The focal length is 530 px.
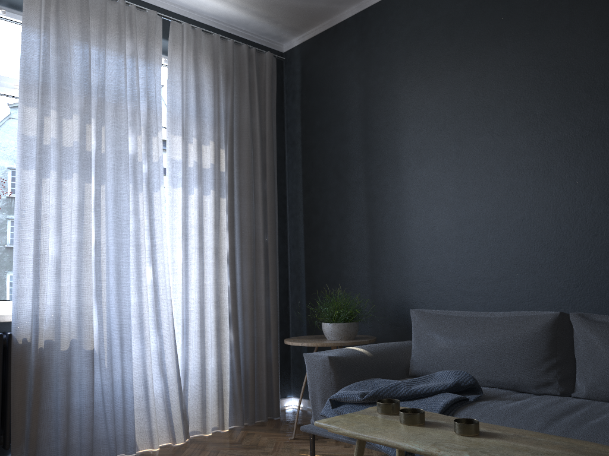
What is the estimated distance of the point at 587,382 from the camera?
2.26 metres

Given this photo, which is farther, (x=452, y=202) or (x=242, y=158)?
(x=242, y=158)

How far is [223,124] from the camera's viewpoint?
12.3 ft

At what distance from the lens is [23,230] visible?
2827 millimetres

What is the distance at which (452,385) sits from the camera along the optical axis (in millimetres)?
2351

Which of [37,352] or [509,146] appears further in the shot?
[509,146]

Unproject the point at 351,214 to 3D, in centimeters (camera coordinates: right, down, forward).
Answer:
(34, -16, 383)

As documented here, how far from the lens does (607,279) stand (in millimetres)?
2566

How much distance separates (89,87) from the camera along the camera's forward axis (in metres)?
3.11

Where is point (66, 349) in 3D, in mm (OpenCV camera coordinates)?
(-1302, 620, 2890)

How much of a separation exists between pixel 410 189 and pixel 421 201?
0.43 feet

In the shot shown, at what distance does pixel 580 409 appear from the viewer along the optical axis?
212 centimetres

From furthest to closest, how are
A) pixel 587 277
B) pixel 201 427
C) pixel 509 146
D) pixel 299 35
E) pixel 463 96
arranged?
pixel 299 35, pixel 201 427, pixel 463 96, pixel 509 146, pixel 587 277

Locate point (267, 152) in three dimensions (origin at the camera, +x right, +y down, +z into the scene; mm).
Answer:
(-282, -639, 3998)

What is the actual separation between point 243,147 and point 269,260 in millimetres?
853

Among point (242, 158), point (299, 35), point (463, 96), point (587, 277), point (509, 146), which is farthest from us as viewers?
point (299, 35)

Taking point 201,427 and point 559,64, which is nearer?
point 559,64

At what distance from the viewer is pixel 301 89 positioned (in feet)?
14.1

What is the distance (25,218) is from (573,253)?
114 inches

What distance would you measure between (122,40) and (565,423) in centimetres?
313

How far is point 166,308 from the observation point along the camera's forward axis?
3.29 meters

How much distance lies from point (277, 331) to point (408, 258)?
114cm

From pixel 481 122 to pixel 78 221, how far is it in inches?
95.1
